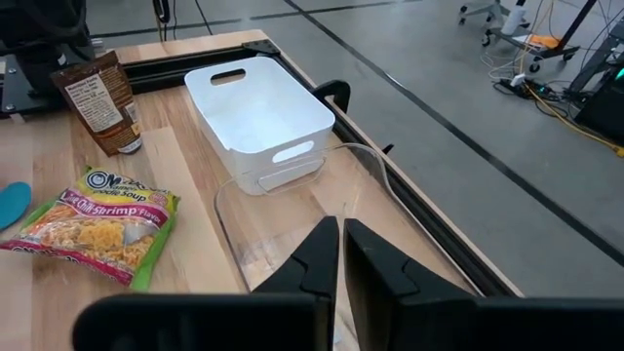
i need the depth for the surface at <184, 269>
No need to be exact. Tell me briefly.
=> 0.3 m or so.
So how far away from us is the surface at <333, 57> in this picture? No need to be exact. Tell me briefly.
=> About 2.7 m.
Which sits in front relative to the camera, the surface at <607, 59> or the surface at <374, 34>? Answer in a sentence.
=> The closer one is the surface at <607, 59>.
What depth would a depth sensor at the camera report for the surface at <369, 86>? No need to be exact. Answer in a sentence.
=> Its depth is about 2.4 m.
Estimate the distance between the camera and the surface at <138, 281>. No need to be exact. Answer in a sentence.
=> It's 0.3 m away.
I need the actual distance from the surface at <537, 72> to the surface at <607, 59>, not the on-screen one. No need to be exact. Answer in a sentence.
=> That's roughly 0.5 m.
